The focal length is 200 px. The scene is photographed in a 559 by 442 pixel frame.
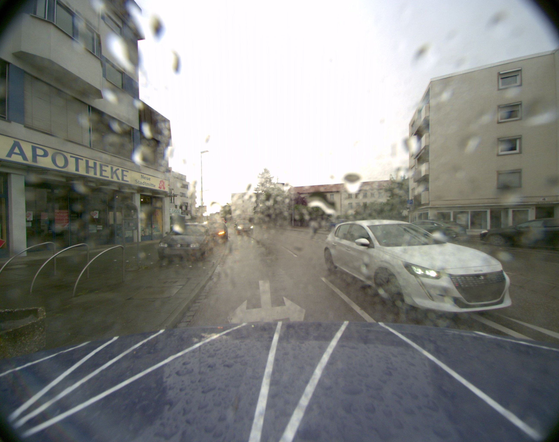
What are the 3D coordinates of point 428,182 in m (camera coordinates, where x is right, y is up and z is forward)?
(16.86, 4.60, 22.35)

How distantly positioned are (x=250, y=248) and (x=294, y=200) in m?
39.6

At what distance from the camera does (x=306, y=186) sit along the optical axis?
62557mm

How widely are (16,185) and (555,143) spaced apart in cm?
3233

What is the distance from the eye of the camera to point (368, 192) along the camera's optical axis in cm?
5249

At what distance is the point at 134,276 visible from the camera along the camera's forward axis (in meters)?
5.75

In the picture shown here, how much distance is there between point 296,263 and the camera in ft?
24.0

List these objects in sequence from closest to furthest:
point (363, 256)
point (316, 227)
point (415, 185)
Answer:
point (363, 256), point (415, 185), point (316, 227)

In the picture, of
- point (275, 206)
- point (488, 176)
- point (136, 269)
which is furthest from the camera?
point (275, 206)

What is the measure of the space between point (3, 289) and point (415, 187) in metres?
31.0

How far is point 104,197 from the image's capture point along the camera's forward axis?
12893mm

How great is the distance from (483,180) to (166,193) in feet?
85.1

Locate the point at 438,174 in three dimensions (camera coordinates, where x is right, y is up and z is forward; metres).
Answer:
(14.60, 4.51, 18.18)

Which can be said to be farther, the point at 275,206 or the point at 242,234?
the point at 275,206

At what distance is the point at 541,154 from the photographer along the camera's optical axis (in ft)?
51.0

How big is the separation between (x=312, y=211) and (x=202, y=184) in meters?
24.8

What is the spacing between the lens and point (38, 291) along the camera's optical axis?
174 inches

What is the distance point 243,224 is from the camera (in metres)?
22.3

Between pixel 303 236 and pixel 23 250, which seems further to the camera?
pixel 303 236

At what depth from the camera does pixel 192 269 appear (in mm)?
6698

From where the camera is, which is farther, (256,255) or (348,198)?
(348,198)

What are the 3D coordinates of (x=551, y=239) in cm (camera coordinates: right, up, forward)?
(1230, -75, 891)

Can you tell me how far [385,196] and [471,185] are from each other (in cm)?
3565
